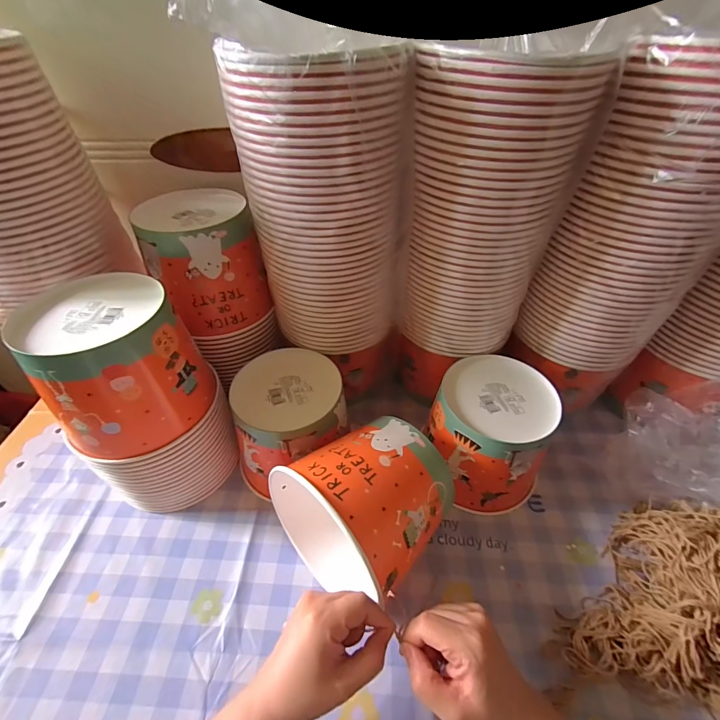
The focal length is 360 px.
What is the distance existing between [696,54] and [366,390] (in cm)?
48.1

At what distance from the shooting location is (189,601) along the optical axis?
0.387m

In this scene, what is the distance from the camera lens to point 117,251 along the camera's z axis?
1.511 feet

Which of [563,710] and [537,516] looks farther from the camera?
[537,516]

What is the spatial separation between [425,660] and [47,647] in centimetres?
37.5

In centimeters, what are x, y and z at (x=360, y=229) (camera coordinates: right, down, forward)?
(0.0, -13.1, 36.1)

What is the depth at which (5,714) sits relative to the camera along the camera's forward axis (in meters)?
0.323

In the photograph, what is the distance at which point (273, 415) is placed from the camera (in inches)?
15.90

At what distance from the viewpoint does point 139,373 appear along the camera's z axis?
1.094ft

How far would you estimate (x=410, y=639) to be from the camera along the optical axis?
0.893 ft

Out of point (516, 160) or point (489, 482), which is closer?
point (516, 160)

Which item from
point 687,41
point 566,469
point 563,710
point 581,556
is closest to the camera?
point 687,41

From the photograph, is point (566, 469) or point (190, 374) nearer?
point (190, 374)

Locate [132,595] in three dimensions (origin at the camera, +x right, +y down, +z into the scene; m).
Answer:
(-0.247, 0.255, 0.392)

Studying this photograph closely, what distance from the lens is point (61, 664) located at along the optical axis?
1.145 feet

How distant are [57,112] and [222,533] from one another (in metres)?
0.490

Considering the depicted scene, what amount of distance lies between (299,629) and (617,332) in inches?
16.48

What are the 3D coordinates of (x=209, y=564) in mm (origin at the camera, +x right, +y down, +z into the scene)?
(-172, 234, 414)

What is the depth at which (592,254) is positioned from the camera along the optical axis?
364 mm

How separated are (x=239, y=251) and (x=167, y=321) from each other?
130mm

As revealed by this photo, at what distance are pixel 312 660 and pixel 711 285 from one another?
524 mm

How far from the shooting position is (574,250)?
1.231 feet

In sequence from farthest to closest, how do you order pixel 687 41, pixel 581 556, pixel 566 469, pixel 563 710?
1. pixel 566 469
2. pixel 581 556
3. pixel 563 710
4. pixel 687 41
